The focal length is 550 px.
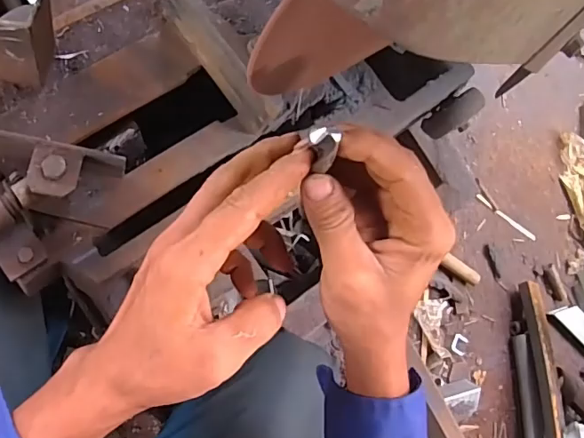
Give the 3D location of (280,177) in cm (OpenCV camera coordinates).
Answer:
(-0.5, -2.0, 26.8)

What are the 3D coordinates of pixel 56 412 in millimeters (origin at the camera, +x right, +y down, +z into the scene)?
(-129, 107, 268)

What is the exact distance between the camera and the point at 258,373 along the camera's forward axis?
492mm

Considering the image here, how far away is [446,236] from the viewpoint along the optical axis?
0.916ft

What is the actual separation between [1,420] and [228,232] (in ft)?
0.602

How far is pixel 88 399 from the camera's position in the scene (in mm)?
267

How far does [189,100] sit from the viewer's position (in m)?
0.655

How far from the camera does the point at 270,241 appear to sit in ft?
1.059

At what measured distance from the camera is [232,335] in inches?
10.27

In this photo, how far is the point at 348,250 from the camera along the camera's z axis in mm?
280

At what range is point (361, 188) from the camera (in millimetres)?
327

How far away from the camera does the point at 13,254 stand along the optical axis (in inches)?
16.43

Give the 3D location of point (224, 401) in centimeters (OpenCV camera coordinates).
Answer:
(-6.0, 17.0, 48.8)
